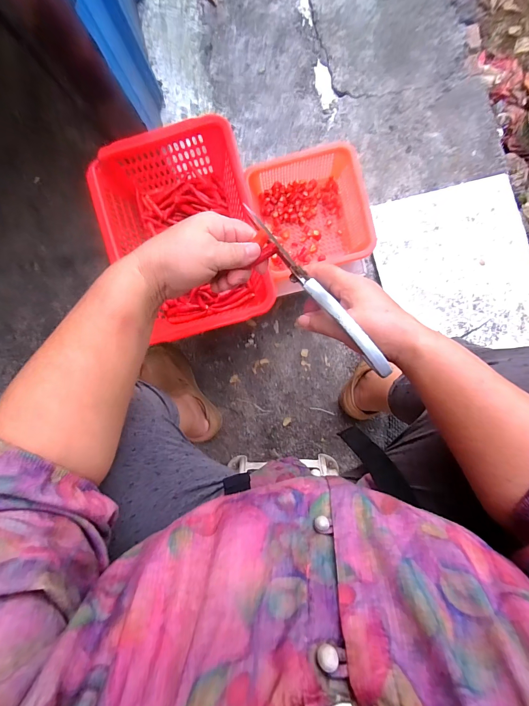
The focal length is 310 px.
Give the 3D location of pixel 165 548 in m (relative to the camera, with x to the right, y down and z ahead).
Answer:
(-0.066, 0.131, 0.206)

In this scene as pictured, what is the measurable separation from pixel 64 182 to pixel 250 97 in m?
0.494

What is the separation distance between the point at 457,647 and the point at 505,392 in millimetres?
169

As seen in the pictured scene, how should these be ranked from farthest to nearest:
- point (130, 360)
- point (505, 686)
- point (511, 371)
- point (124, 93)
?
1. point (124, 93)
2. point (511, 371)
3. point (130, 360)
4. point (505, 686)

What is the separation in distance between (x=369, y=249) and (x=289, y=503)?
38.5 centimetres

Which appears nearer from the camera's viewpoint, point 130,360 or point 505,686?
point 505,686

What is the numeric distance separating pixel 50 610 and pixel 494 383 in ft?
1.094

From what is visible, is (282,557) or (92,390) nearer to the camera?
(282,557)

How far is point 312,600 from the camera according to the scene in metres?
0.183

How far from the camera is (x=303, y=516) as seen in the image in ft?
0.750

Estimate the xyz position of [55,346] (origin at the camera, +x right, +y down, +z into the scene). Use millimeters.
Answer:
(-161, -5, 237)

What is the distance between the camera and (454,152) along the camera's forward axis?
0.742 meters

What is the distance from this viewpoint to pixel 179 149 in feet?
1.530

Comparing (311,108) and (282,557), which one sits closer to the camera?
(282,557)

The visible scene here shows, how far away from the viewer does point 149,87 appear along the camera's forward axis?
0.606 meters

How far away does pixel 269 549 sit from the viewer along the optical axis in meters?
0.199

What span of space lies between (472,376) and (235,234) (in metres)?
0.233

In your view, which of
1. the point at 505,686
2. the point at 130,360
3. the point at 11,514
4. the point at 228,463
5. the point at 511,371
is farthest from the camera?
the point at 228,463

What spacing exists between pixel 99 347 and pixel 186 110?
723mm

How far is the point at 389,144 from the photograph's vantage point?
29.49 inches

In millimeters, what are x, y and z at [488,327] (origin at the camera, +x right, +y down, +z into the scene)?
(523, -59, 720)

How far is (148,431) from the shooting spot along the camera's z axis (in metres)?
0.361

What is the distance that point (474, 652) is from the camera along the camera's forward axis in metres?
0.154
